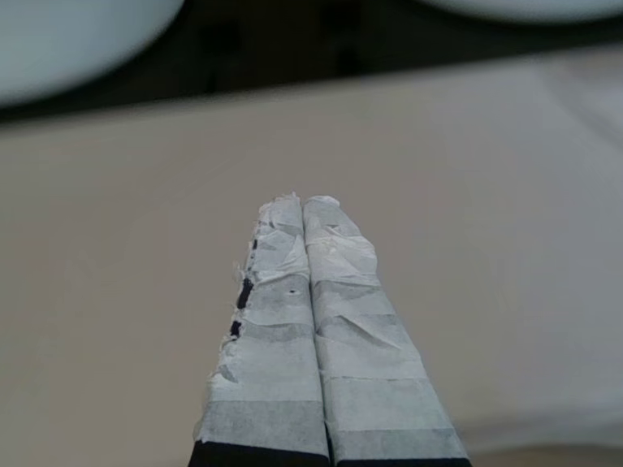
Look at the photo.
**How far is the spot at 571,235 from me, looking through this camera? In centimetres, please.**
36.0

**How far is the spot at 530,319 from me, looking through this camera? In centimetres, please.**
32.2

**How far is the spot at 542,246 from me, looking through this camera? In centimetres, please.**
35.4

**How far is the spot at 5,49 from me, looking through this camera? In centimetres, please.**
37.8

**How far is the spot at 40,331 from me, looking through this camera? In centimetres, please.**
30.5

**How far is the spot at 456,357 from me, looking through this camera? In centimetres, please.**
30.5

